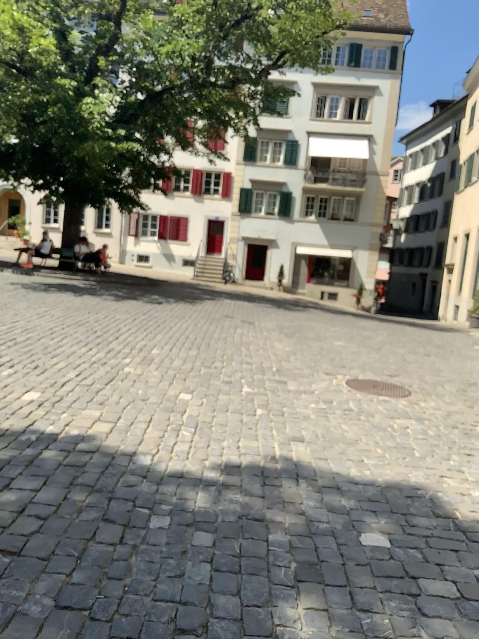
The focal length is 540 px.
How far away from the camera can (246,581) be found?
2.48 m

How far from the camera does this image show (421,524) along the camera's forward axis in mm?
3199

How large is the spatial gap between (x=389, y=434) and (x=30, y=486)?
298 cm

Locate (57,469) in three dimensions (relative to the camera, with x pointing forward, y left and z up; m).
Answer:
(3.38, 1.15, -0.95)

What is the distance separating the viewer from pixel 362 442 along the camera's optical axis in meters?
4.47

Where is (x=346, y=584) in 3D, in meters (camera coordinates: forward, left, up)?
(2.56, -0.50, -1.26)

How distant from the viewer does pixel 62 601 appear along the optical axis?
221 cm

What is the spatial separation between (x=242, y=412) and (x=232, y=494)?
1.59m

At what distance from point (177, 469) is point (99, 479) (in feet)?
1.73

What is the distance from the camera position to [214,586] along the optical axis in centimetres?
242

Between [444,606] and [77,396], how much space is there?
3.36 meters

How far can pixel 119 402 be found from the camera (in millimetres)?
4793

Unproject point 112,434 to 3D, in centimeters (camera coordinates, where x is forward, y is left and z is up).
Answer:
(405, 97, -88)

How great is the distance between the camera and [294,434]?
4469 millimetres

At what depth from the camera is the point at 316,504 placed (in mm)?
3322

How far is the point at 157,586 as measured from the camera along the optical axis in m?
2.38
